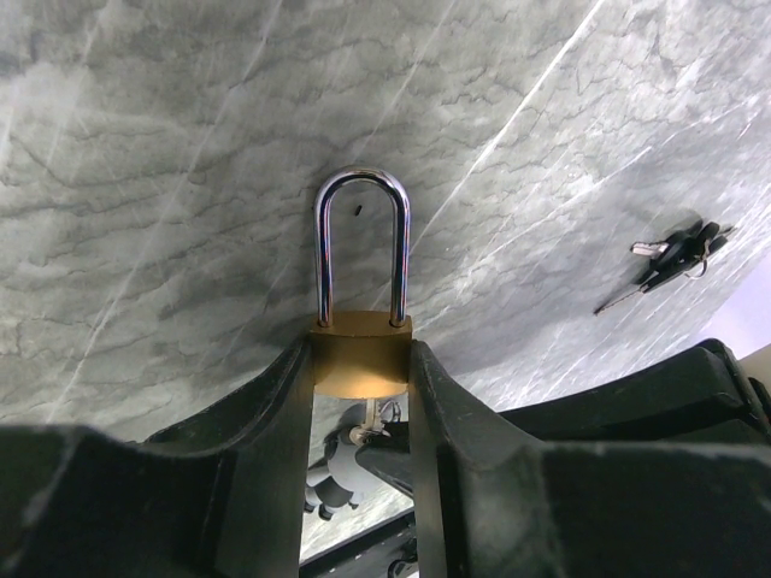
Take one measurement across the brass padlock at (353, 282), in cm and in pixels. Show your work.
True span ≈ 2.5 cm
Edges: (317, 282), (406, 282)
Apparent span = 406 - 317 = 89 px
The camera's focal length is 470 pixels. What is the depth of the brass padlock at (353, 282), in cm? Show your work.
Distance = focal length * true span / apparent span = 470 * 2.5 / 89 = 13.2 cm
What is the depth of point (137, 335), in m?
0.12
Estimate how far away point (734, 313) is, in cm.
49.5
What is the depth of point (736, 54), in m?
0.18
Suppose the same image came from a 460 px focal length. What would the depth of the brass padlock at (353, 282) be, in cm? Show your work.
Distance = focal length * true span / apparent span = 460 * 2.5 / 89 = 12.9 cm
